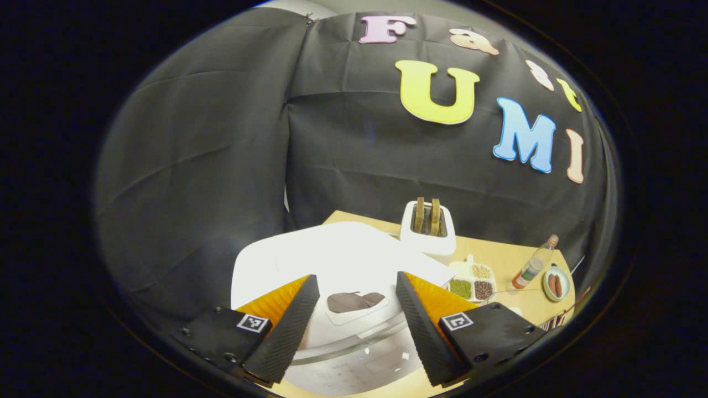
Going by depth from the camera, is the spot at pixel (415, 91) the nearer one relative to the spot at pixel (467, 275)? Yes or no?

No

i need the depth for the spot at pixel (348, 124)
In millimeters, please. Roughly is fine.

Approximately 678 mm

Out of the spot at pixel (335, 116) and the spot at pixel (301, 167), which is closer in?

The spot at pixel (335, 116)

